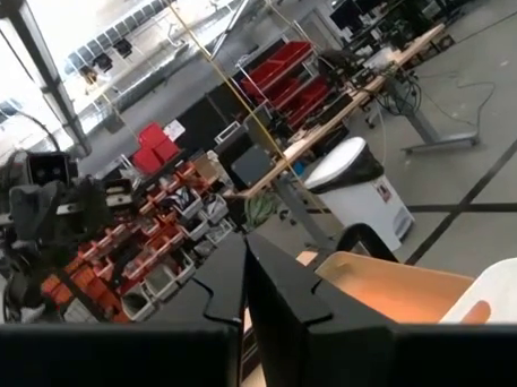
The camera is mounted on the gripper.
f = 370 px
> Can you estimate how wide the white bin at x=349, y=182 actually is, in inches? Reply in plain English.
Measured across, the white bin at x=349, y=182 comes to 14.3 in.
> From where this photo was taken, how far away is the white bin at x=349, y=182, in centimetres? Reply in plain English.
The distance between the lens and the white bin at x=349, y=182 is 201.8 cm.
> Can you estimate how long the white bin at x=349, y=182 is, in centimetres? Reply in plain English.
Based on the photo, the length of the white bin at x=349, y=182 is estimated at 63.2 cm.
